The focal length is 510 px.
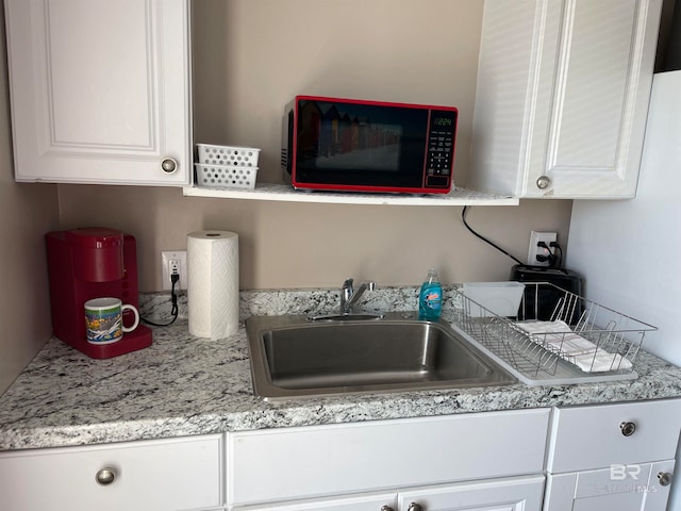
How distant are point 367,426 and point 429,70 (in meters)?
1.09

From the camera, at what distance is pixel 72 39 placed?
109 cm

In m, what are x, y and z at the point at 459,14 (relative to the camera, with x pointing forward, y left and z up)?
(1.58, -0.37, 0.75)

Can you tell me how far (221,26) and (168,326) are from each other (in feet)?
2.90

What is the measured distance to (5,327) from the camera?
3.60 ft

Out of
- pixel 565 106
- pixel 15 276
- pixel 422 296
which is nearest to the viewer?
pixel 15 276

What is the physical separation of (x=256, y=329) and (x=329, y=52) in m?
0.85

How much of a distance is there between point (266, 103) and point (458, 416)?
102cm

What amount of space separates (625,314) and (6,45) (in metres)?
1.76

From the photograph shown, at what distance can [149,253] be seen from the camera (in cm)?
153

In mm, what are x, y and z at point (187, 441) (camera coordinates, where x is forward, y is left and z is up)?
(1044, 315, -383)

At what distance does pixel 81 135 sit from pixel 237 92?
19.6 inches

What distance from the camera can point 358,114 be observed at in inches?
50.5

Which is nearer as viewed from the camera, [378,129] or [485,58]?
[378,129]

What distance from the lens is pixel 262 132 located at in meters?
1.52

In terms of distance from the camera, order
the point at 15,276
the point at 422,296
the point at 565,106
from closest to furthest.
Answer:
the point at 15,276
the point at 565,106
the point at 422,296

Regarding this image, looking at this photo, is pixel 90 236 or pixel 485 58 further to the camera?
pixel 485 58

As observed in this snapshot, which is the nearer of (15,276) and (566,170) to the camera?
(15,276)

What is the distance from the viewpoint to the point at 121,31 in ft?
3.64

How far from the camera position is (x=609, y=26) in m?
1.36

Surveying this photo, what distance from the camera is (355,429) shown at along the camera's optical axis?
1.12 m

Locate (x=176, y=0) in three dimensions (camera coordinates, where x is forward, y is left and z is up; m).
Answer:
(1.12, 0.36, 0.56)

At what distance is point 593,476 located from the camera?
1294 millimetres
